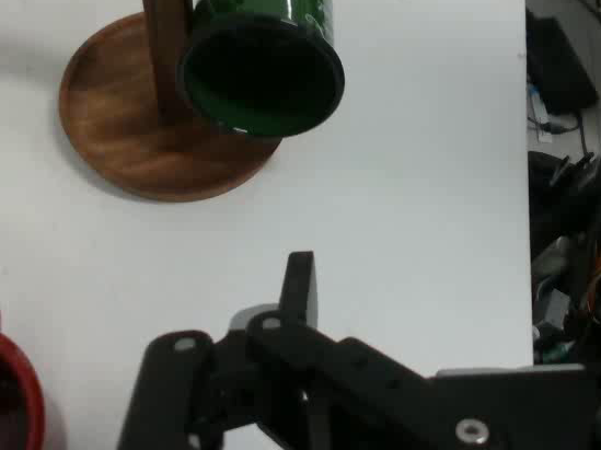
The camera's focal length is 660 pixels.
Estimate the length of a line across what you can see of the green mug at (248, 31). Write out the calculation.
Real span ≈ 7.0 cm
Edges: (194, 26), (332, 39)
Span in pixels = √((332 - 194)² + (39 - 26)²) = 139 px
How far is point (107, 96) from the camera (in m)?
0.43
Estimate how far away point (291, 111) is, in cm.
40.2
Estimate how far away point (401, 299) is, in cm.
42.1
